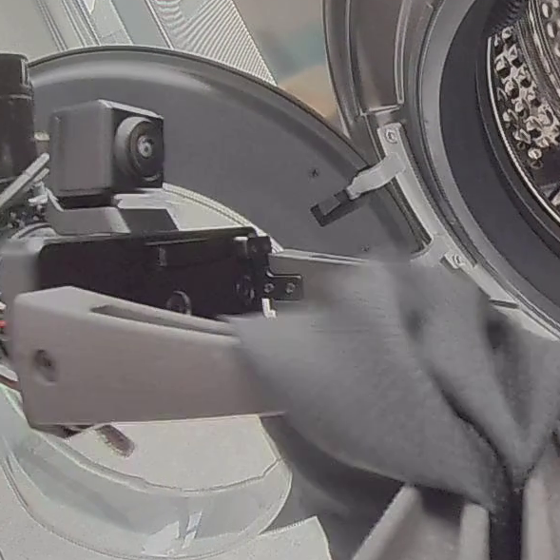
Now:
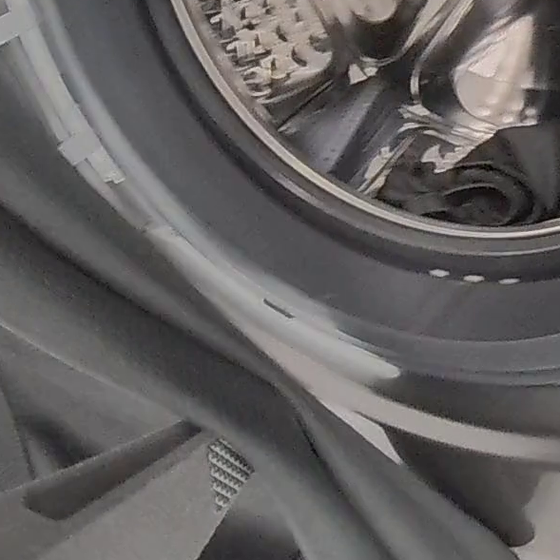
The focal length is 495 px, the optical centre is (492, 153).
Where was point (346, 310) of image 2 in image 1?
out of view
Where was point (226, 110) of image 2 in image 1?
[545, 218]
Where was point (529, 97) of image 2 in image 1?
out of view
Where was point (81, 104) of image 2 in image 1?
[453, 225]
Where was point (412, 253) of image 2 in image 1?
out of view
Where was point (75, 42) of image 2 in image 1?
[461, 188]
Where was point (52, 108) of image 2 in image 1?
[421, 226]
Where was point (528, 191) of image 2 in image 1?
out of view
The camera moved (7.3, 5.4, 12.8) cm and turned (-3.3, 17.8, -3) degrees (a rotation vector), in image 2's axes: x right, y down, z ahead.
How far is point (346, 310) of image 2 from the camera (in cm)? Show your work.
In image 1: out of view, so can't triangulate
Depth ≈ 23.2 cm
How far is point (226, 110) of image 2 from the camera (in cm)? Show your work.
In image 1: (545, 218)
Lens distortion: too large to triangulate
Depth ≈ 27.3 cm
